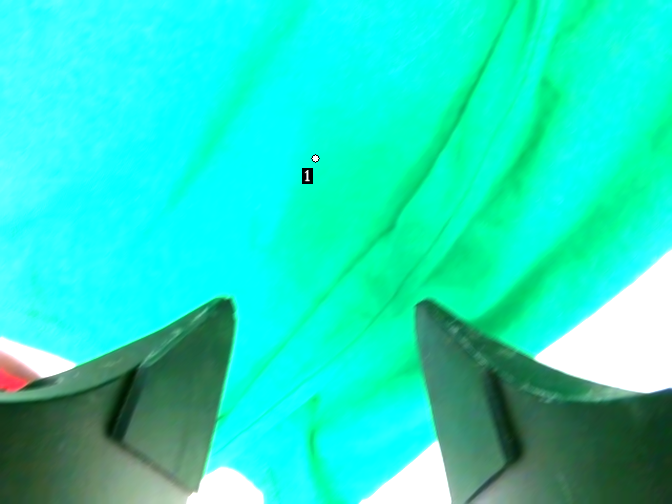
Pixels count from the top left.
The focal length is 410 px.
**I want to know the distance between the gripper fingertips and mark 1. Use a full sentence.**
From the end effector fingertips to mark 1 it is 53 mm.

